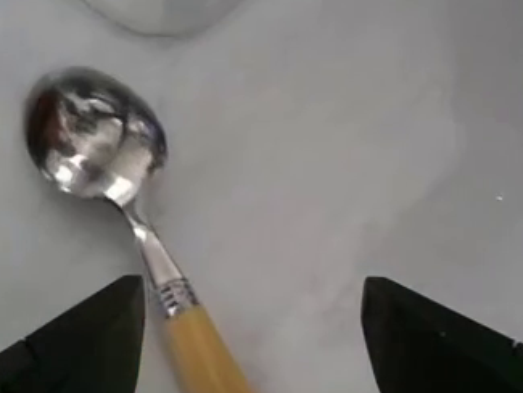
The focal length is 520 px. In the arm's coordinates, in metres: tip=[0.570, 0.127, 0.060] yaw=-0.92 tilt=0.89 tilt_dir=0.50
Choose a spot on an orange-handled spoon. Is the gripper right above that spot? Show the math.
Orange-handled spoon: at (169, 289)
Spot straight below the gripper: (213, 352)
Gap right in the image ≈ -0.012 m
Gap up in the image ≈ 0.018 m
Image right, in the arm's axes = (cos(yaw), sin(yaw)) = (cos(-0.92), sin(-0.92)) = (0.606, -0.796)
Image up, in the arm's axes = (-sin(yaw), cos(yaw)) = (0.796, 0.606)
Move = gap right × image right + gap up × image up = -0.012 × (0.606, -0.796) + 0.018 × (0.796, 0.606) = (0.007, 0.020) m
Target = tip + move = (0.570, 0.127) + (0.007, 0.020) = (0.577, 0.147) m
Distance to move = √(0.007² + 0.020²) = 0.021 m
Lined up (within 0.02 m)? 0.021 ≥ 0.02, so no
